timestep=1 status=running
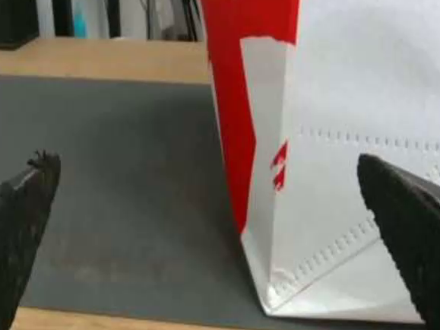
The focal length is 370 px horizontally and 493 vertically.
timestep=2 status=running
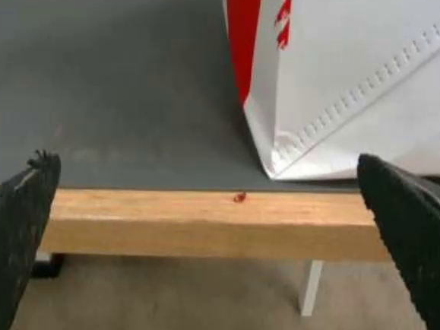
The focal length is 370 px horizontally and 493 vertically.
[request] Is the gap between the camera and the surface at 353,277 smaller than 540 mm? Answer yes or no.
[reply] No.
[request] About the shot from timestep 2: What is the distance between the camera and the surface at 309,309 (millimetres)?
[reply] Roughly 1195 mm from the viewpoint.
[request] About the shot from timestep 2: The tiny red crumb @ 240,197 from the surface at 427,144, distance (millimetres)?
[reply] Estimated: 106 mm.
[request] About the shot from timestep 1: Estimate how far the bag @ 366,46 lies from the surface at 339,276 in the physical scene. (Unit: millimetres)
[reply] My estimate is 101 mm.
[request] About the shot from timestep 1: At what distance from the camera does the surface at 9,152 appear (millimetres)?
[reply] Around 405 mm.
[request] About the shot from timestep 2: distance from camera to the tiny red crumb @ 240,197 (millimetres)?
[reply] 236 mm, roughly.
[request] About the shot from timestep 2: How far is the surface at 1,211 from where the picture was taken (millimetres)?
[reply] Approximately 94 mm.
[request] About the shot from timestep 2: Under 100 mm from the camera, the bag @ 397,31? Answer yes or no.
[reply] No.
